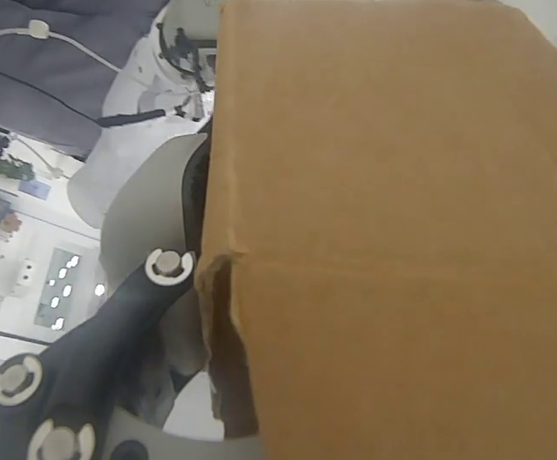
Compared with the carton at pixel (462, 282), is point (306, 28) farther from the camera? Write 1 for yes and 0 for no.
1
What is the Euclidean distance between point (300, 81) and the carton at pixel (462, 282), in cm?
5.0 cm.
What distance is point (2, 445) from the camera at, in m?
0.062 m.
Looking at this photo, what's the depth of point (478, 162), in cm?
8.2 cm.
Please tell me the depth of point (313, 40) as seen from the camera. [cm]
9.4 cm.
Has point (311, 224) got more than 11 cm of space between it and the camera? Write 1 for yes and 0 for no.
0
